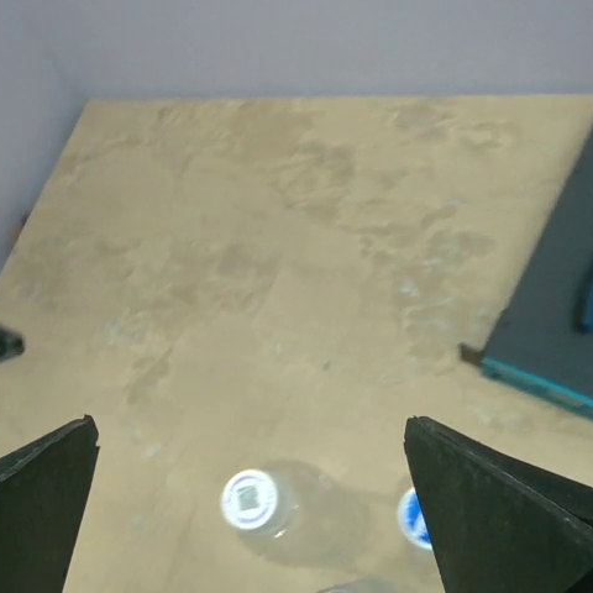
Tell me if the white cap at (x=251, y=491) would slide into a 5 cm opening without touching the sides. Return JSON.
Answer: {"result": true}
